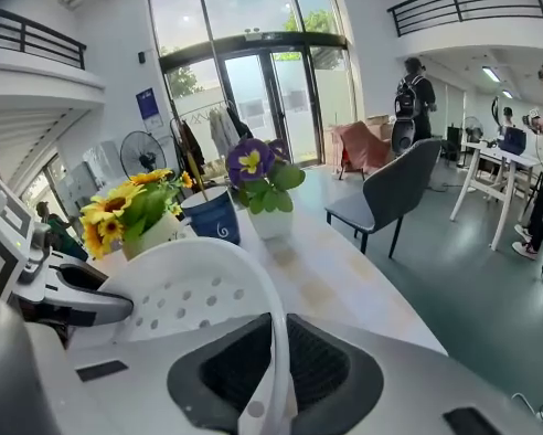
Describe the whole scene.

A white perforated basket, yellow flowers and a purple flower in pots sit on a table in the foreground, with parts of robotic equipment around the edges. Behind them are a chair, a standing fan, clothes on a rack and tall glass doors letting in daylight. Several people are further back, including one wearing a backpack, near white tables on a greenish floor.

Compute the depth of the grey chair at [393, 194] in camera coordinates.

55.3 centimetres

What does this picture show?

It shows a bright, high-ceilinged room seen from a robot's camera, with potted flowers on a table and people in the background.

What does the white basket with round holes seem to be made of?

It seems to be made of plastic.

